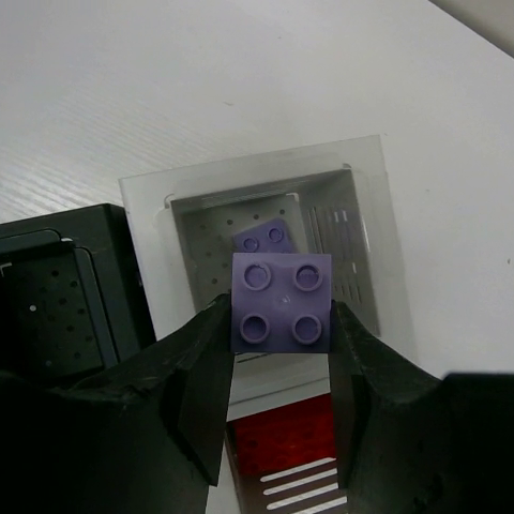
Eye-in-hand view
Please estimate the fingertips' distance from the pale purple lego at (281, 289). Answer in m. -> 0.016 m
